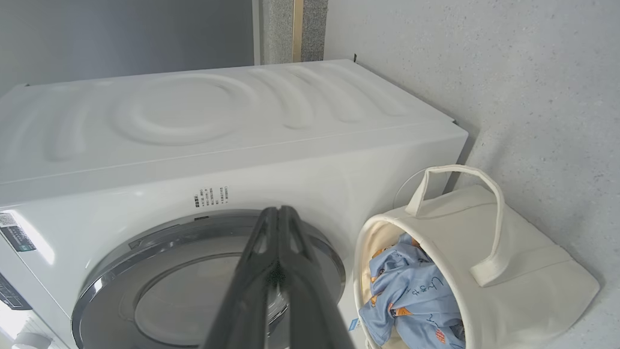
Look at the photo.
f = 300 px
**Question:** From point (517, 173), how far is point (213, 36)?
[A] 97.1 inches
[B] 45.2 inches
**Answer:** B

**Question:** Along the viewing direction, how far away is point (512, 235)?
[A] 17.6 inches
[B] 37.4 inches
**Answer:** A

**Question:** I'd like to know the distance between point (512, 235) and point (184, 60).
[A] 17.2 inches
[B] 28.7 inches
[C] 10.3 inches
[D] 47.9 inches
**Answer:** D

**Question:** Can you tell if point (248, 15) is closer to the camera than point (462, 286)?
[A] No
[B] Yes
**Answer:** A

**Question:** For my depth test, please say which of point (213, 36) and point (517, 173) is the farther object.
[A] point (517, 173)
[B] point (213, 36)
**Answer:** B

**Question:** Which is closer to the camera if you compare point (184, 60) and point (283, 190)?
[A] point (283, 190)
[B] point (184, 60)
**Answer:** A

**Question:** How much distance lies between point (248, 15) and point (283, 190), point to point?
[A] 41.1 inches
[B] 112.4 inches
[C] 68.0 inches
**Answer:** A

